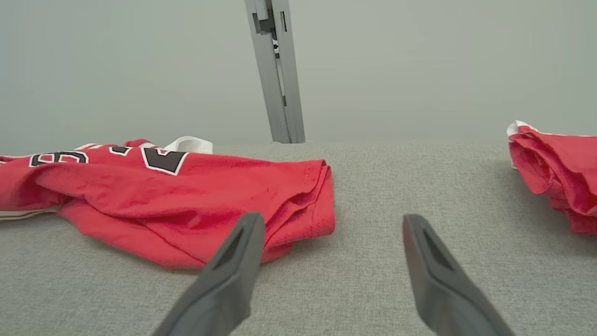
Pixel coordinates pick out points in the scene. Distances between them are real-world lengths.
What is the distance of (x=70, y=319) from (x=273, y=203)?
0.162 meters

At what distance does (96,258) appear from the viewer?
0.953 feet

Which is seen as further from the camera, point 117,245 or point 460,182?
point 460,182

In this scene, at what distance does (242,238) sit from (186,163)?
0.289 meters

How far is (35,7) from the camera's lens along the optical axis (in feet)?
2.500

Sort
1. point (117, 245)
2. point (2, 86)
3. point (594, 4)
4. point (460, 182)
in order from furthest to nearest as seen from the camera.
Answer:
point (2, 86) → point (594, 4) → point (460, 182) → point (117, 245)

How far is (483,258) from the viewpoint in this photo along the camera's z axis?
237 millimetres

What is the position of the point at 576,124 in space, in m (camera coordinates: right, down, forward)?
(0.549, -0.087, 0.657)

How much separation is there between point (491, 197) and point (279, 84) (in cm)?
53.2

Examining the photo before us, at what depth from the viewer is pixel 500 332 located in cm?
6.3

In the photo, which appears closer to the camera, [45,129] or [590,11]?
[590,11]

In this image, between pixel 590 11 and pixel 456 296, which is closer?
pixel 456 296

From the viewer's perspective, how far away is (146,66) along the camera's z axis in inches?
30.56

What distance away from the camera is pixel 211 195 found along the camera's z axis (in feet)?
1.015

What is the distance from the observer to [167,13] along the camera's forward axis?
28.30 inches

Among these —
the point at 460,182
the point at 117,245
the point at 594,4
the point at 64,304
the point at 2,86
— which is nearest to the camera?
the point at 64,304

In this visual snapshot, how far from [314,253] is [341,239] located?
1.00 inches

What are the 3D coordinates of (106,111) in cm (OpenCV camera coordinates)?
(-44.8, -12.9, 84.8)

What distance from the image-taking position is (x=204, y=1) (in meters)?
0.693

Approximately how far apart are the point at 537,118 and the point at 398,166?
1.573ft

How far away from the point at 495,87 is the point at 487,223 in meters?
0.493

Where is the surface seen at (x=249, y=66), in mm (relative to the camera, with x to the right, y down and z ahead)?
(-99, -205, 735)

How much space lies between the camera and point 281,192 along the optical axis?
29.7cm
